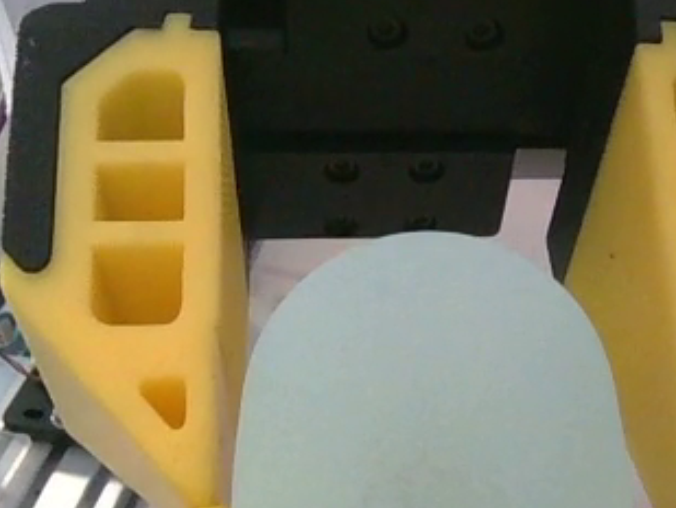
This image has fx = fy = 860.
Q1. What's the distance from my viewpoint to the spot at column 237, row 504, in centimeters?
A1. Maybe 8.4 centimeters.

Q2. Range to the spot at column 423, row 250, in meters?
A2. I'd say 0.093 meters.

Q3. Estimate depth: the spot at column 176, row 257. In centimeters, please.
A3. Around 10.5 centimeters.

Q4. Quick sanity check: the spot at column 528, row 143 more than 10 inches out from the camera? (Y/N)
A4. N

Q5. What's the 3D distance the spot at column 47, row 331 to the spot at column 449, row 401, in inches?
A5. It's about 1.8 inches.

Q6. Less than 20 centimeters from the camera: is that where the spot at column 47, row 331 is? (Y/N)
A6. Y

